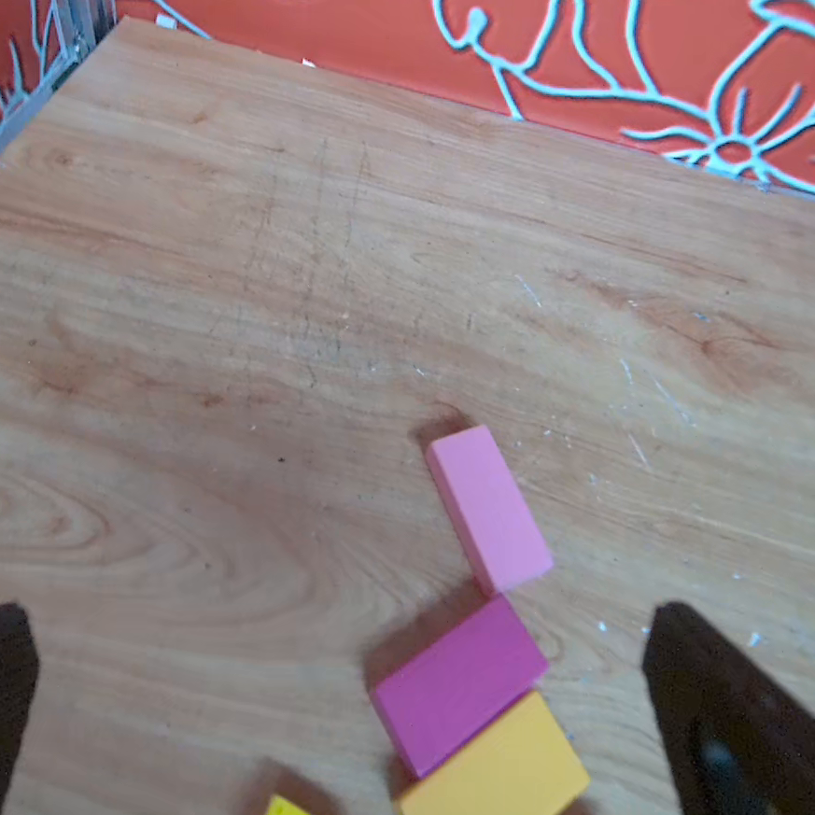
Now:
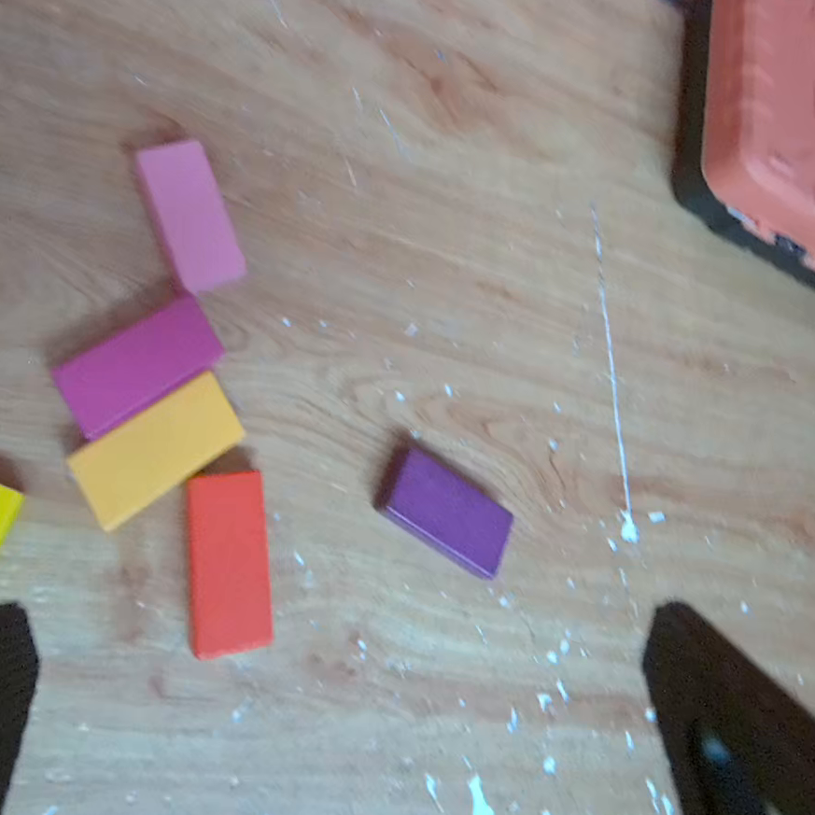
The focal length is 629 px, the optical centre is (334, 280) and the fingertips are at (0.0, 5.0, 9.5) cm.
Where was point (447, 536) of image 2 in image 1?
out of view
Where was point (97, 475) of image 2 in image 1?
out of view
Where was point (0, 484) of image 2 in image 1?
out of view
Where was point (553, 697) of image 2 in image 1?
out of view
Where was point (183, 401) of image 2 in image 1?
[513, 733]
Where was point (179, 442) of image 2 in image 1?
[516, 790]
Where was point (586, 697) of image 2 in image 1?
out of view
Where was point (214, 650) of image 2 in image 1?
out of view
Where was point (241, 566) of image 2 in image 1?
out of view
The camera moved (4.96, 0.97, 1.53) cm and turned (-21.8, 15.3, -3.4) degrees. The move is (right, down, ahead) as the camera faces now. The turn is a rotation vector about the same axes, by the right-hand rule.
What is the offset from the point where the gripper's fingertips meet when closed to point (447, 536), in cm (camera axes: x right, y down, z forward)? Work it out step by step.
In image 1: out of view, so can't triangulate
Depth ~ 27.1 cm
Right of the camera ~ 4.9 cm
Down from the camera ~ 10.3 cm
From the fingertips = (right, down, depth) - fingertips = (4.9, 10.3, 27.1) - (0.0, 5.0, 9.5) = (4.9, 5.3, 17.6) cm
Between the fingers? no
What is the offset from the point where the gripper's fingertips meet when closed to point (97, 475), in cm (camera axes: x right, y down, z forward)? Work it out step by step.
In image 1: out of view, so can't triangulate
Depth ~ 22.6 cm
Right of the camera ~ -8.5 cm
Down from the camera ~ 6.6 cm
From the fingertips = (right, down, depth) - fingertips = (-8.5, 6.6, 22.6) - (0.0, 5.0, 9.5) = (-8.5, 1.6, 13.1) cm
Between the fingers? no
